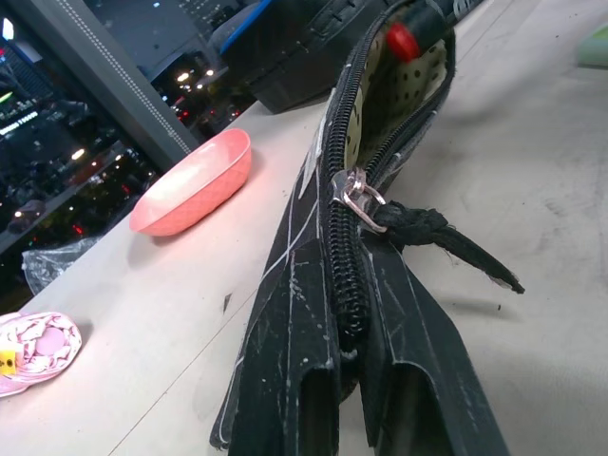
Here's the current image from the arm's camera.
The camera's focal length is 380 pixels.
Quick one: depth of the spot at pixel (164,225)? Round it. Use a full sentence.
Looking through the camera, the spot at pixel (164,225) is about 0.35 meters away.
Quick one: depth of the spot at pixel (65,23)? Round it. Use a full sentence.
Looking through the camera, the spot at pixel (65,23) is about 0.61 meters away.
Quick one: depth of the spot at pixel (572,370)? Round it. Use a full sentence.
Looking through the camera, the spot at pixel (572,370) is about 0.10 meters away.
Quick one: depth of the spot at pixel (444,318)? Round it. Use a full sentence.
Looking through the camera, the spot at pixel (444,318) is about 0.06 meters away.
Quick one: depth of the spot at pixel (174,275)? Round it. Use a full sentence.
Looking through the camera, the spot at pixel (174,275) is about 0.31 meters away.
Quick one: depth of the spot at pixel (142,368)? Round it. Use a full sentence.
Looking through the camera, the spot at pixel (142,368) is about 0.23 meters away.
